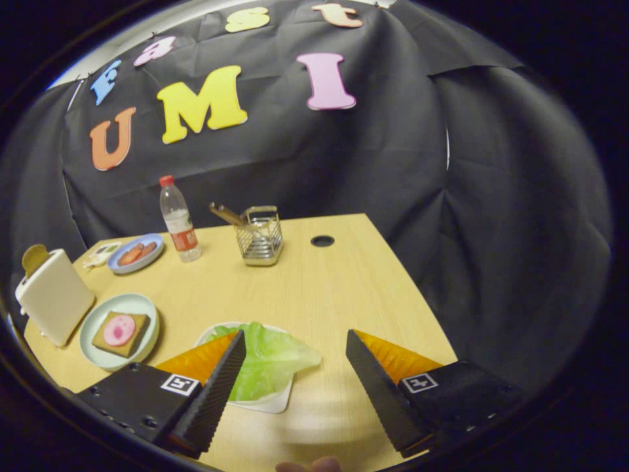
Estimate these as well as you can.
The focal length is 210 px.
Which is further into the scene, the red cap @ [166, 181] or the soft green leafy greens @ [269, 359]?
The red cap
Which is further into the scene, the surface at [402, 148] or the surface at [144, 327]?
The surface at [402, 148]
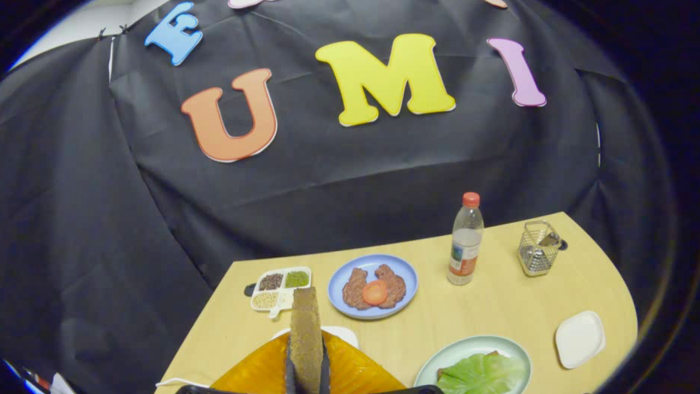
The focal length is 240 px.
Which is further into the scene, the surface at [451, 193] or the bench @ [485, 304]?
The surface at [451, 193]
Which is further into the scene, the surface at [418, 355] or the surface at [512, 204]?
The surface at [512, 204]
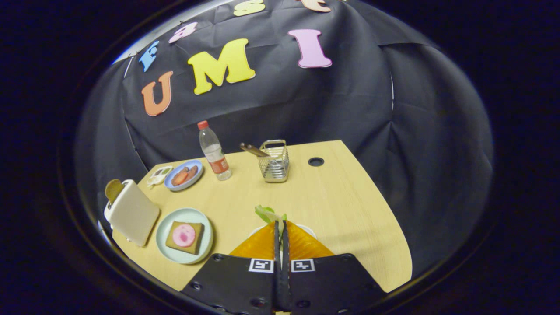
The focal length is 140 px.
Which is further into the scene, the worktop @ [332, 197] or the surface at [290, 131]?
The surface at [290, 131]
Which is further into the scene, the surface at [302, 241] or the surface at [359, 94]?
The surface at [359, 94]
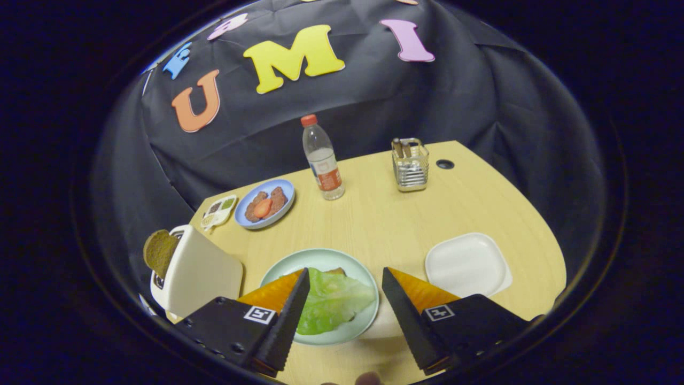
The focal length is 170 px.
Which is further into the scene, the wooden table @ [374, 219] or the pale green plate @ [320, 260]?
The wooden table
